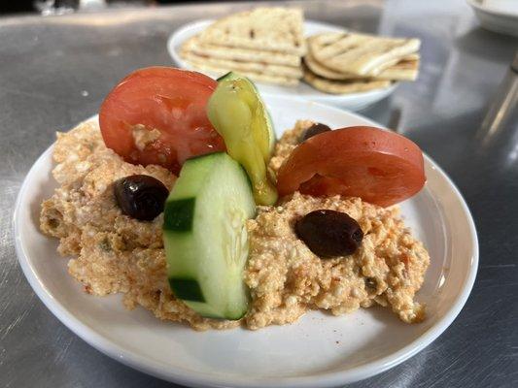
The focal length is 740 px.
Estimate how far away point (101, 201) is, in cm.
28.8
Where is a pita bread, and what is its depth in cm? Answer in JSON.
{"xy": [243, 66], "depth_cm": 47.5}
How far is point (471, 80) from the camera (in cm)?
56.5
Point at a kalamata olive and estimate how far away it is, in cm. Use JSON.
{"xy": [329, 233], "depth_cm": 27.0}
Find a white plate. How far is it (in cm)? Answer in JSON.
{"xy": [286, 90], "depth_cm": 46.4}
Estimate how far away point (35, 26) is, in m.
0.560
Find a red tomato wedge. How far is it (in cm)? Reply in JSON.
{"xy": [355, 167], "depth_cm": 28.7}
